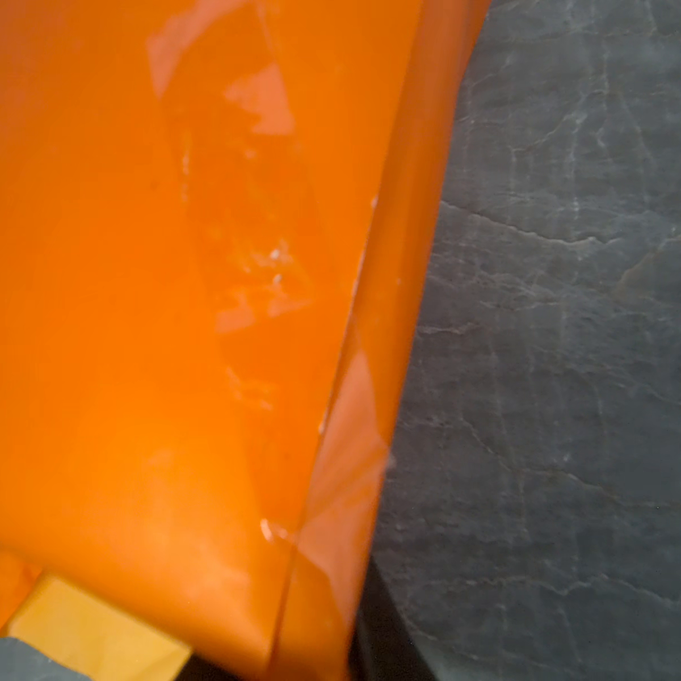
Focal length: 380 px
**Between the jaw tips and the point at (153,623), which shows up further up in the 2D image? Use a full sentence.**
In the 2D image, the jaw tips appear further up.

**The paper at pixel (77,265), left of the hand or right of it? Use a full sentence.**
Relative to the end effector, the paper at pixel (77,265) falls on the left.

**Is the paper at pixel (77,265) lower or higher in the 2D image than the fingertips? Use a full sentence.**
In the 2D image, the paper at pixel (77,265) appears higher than the fingertips.

